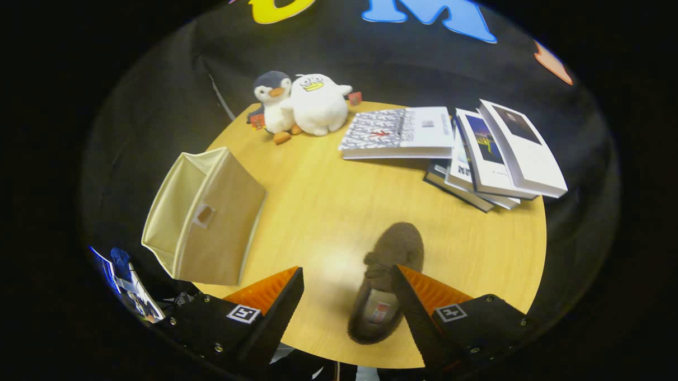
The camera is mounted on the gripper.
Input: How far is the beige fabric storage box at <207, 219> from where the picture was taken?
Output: 24 centimeters
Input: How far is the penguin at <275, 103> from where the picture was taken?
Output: 41 centimeters
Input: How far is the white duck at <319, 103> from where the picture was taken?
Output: 40 centimeters
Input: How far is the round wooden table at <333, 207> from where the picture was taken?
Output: 36 centimeters
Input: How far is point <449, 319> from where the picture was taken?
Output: 5 centimeters
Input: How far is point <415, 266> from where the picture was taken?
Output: 22 centimeters
